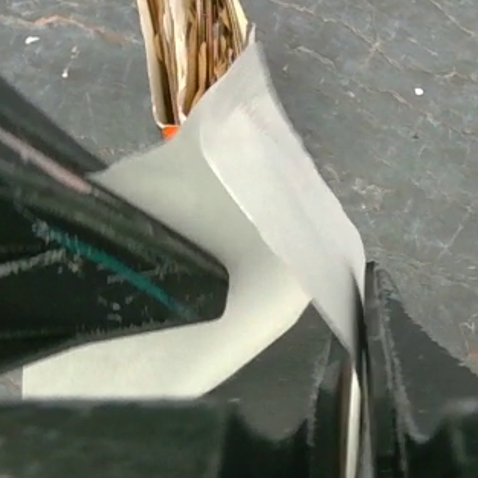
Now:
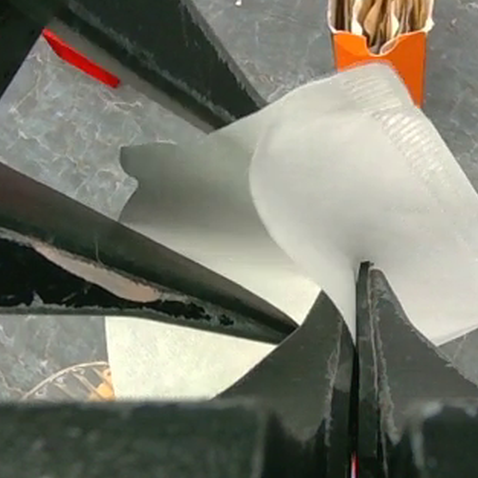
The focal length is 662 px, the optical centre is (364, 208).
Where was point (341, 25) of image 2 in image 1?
[169, 118]
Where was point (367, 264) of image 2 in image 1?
moved
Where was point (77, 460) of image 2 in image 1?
on the gripper
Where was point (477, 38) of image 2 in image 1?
[310, 83]
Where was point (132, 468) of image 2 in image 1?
on the gripper
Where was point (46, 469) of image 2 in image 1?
on the gripper
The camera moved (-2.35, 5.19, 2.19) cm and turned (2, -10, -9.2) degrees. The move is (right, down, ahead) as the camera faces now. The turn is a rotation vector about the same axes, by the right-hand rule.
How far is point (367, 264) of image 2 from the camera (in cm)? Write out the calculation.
Match in image 1: it moved, so can't triangulate
Depth by eye ≈ 14.6 cm
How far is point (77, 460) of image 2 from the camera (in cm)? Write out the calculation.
Match in image 1: it moves with the camera, so can't triangulate
Depth by eye ≈ 3.2 cm
